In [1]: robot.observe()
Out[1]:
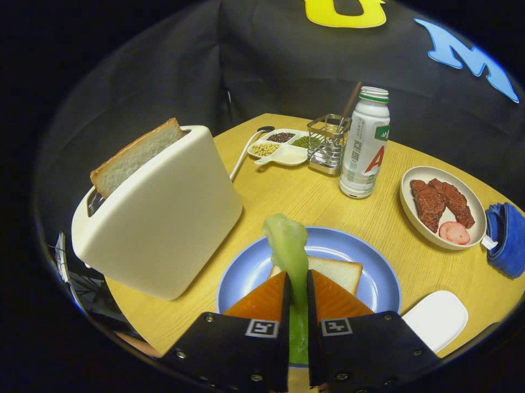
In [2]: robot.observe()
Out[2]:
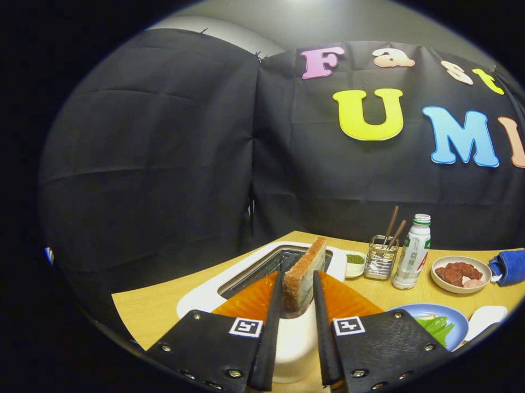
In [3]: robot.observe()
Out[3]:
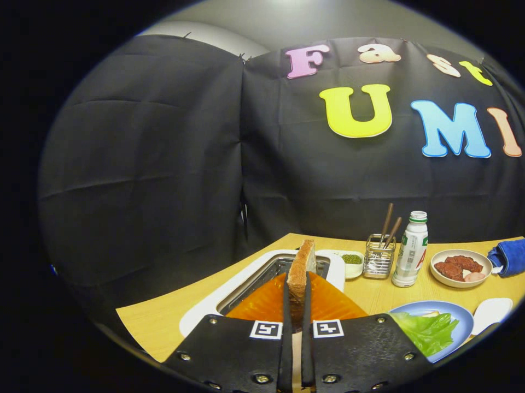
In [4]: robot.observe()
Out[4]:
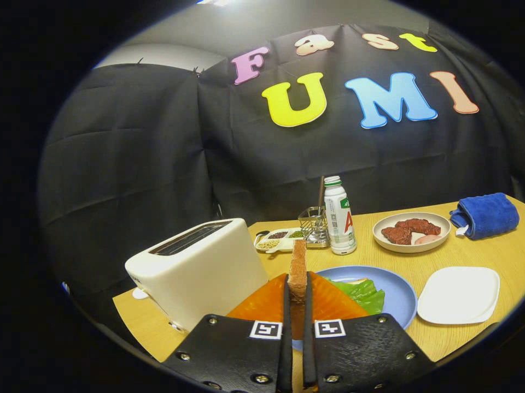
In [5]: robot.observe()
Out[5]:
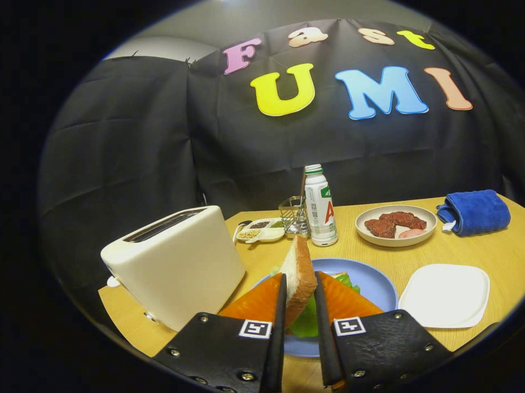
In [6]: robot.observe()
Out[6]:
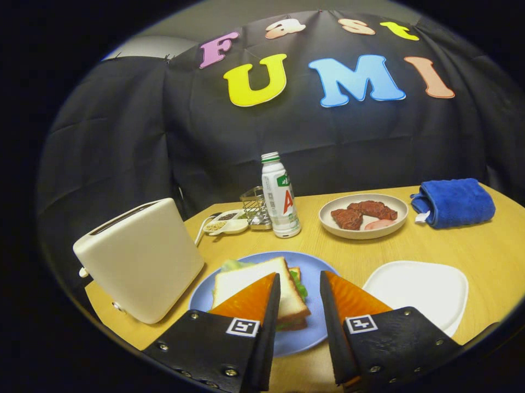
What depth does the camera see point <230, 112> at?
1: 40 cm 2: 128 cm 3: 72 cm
3
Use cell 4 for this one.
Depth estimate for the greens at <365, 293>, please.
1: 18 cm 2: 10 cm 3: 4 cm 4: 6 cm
1
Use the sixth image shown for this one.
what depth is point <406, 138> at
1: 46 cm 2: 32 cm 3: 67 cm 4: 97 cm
1
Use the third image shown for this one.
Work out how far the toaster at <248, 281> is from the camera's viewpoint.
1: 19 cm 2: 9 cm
1
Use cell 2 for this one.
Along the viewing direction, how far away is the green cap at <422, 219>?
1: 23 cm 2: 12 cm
1
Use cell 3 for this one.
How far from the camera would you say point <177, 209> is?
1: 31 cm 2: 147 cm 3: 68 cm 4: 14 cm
3
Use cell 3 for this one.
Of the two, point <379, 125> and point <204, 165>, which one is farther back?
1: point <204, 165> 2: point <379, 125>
1
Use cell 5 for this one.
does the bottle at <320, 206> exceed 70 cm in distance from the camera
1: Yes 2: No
2
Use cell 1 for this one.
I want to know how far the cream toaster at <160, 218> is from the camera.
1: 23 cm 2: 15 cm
2
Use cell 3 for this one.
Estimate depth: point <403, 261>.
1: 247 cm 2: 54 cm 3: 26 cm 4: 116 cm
3
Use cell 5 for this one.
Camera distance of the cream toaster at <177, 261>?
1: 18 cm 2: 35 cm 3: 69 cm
1
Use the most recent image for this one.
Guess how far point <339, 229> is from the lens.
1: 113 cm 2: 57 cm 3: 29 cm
3
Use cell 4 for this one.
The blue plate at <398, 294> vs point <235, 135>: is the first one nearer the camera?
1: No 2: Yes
2
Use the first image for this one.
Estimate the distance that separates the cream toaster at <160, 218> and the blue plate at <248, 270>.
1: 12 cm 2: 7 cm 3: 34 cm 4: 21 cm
1
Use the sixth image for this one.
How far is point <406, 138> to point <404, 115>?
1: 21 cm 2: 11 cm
2
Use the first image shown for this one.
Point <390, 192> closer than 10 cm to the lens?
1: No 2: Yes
1
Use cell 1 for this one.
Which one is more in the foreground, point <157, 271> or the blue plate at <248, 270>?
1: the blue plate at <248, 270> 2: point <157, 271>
2
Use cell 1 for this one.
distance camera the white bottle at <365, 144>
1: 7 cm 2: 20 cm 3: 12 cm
2
